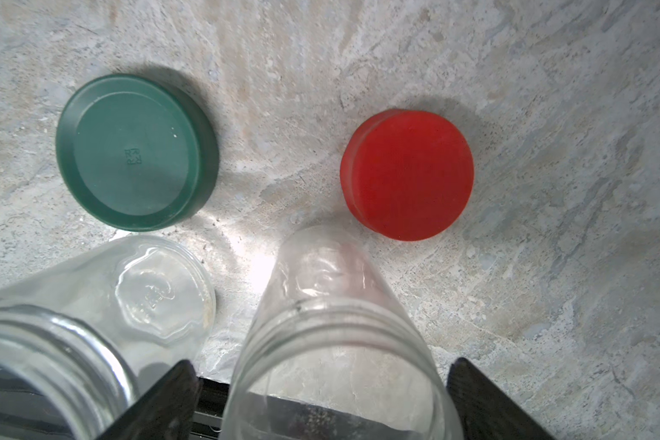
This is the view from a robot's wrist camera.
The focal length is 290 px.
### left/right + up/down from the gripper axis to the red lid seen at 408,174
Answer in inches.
right: 1.9 in, then up: 1.4 in

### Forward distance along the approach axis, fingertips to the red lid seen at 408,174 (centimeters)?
8.1 cm

